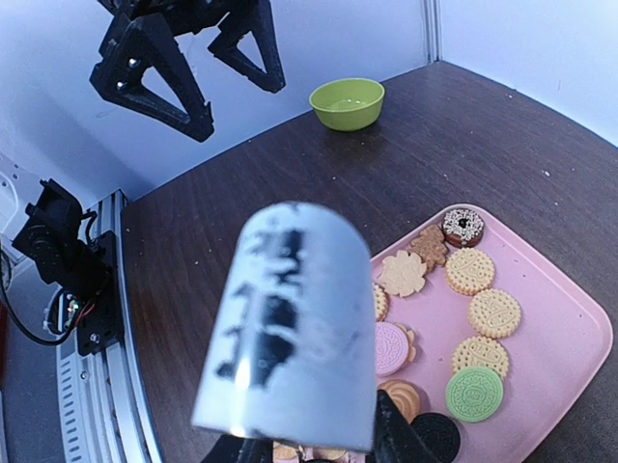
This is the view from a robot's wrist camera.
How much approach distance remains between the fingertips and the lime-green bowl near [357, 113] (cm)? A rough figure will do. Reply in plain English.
Measured along the approach axis, the fingertips are short of the lime-green bowl near [357, 113] by 39 centimetres.
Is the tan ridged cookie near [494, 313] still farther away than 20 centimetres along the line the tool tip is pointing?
No
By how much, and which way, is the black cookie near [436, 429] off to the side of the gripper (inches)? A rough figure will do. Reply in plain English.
The lateral move that lines the hand up with the black cookie near [436, 429] is 3 inches right.
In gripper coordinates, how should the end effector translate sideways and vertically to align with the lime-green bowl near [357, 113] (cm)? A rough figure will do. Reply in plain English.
The in-plane displacement from the gripper axis to the lime-green bowl near [357, 113] amounts to 6 centimetres right and 6 centimetres up.
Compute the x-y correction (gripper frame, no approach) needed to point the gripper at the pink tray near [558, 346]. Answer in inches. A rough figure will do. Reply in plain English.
To line the gripper up with the pink tray near [558, 346] in its own frame, it should move 8 inches right and 4 inches down.
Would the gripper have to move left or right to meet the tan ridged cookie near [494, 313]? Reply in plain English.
The tan ridged cookie near [494, 313] lies to the gripper's right.
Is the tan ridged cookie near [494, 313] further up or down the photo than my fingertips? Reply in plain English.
The tan ridged cookie near [494, 313] is further up in the photo.
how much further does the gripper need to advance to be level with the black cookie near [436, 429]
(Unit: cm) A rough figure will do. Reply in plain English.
In the pointing direction, the distance still to close between the jaws and the black cookie near [436, 429] is 6 centimetres.
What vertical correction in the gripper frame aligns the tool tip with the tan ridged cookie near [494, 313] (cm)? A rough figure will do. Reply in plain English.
The TCP, moving up or down in gripper coordinates to center on the tan ridged cookie near [494, 313], needs to go 7 centimetres down.
